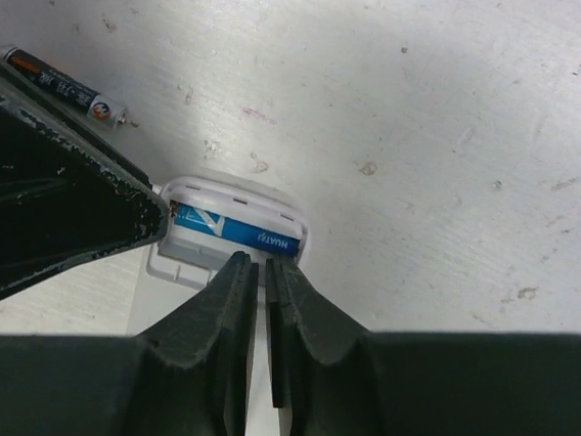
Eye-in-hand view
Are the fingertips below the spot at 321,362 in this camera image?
No.
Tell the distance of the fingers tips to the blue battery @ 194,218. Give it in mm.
Approx. 26 mm.
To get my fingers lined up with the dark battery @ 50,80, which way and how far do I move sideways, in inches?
Left 2.6 in.
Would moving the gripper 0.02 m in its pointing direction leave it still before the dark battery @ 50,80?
Yes.
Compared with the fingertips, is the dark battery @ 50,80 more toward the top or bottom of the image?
Top.
